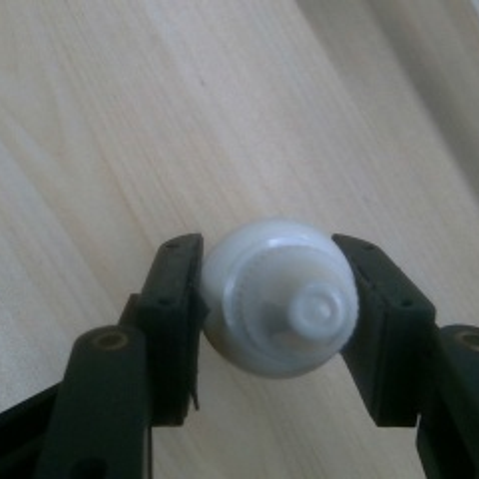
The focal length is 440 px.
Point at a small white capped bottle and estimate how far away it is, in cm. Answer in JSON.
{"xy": [280, 298], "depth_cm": 7.3}
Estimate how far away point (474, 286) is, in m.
0.15
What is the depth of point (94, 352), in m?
0.07
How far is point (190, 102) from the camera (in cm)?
14.2
